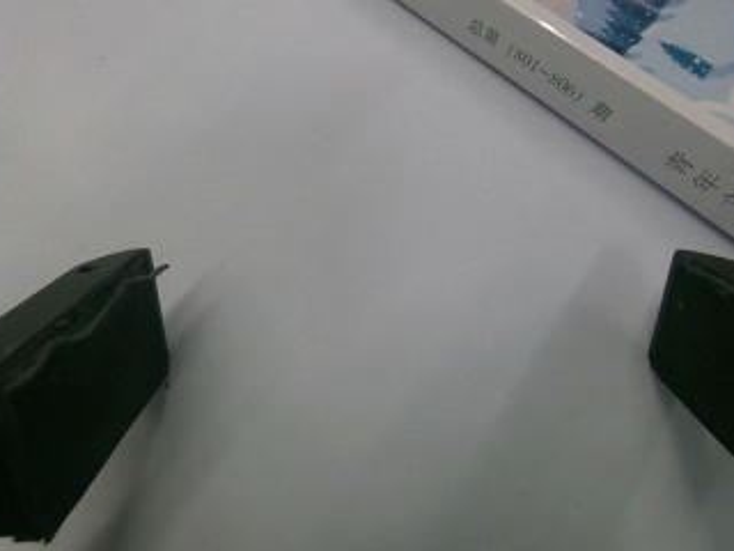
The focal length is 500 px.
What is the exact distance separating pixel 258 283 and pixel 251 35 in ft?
0.227

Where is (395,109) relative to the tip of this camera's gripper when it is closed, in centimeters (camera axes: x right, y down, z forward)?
(-0.5, -4.7, 0.6)

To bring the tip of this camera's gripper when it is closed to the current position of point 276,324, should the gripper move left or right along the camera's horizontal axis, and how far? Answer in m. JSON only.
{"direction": "left", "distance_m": 0.029}

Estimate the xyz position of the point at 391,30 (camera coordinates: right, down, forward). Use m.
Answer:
(0.006, -0.064, 0.129)

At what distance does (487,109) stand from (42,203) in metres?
0.104

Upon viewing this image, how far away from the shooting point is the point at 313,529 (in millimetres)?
85

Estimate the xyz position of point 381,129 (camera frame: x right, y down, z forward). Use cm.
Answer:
(0.4, -3.4, 11.7)

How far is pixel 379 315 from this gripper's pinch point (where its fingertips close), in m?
0.017

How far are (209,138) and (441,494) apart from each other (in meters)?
0.091

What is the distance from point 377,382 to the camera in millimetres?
94

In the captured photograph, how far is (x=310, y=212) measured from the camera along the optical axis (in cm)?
10.8

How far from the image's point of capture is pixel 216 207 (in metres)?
0.109

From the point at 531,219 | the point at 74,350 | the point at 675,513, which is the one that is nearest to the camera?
the point at 74,350

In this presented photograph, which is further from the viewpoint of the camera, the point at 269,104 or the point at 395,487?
the point at 269,104

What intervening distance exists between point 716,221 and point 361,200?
2.97 inches

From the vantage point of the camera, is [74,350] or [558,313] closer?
[74,350]

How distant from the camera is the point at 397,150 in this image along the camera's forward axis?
11.4 centimetres

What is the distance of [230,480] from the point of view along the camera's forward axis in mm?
88

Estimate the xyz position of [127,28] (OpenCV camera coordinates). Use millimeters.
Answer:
(-62, -64, 130)

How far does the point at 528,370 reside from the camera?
0.095 m

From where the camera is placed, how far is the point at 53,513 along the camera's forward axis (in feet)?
0.202

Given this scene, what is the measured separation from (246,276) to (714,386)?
83mm

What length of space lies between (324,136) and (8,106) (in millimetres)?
77

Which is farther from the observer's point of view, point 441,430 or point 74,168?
point 74,168

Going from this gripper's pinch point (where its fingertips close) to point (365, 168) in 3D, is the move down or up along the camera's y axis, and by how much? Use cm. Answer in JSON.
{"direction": "up", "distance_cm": 3.1}

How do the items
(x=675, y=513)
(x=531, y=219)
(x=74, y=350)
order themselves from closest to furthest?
1. (x=74, y=350)
2. (x=675, y=513)
3. (x=531, y=219)

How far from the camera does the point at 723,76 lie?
11.4 centimetres
